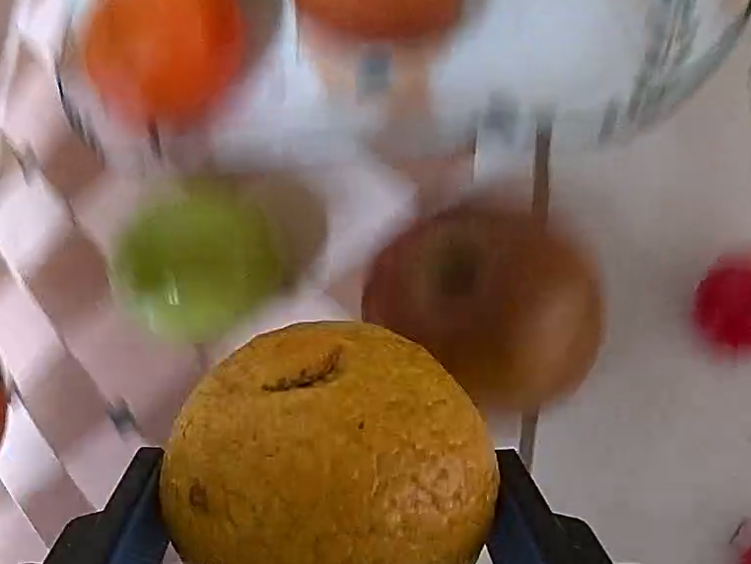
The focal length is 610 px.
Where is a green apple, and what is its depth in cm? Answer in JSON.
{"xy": [194, 262], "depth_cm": 18.9}
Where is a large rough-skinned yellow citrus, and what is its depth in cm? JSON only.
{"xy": [331, 467], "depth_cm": 8.9}
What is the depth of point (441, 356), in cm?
14.4
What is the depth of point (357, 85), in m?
0.21
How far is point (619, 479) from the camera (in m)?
0.17
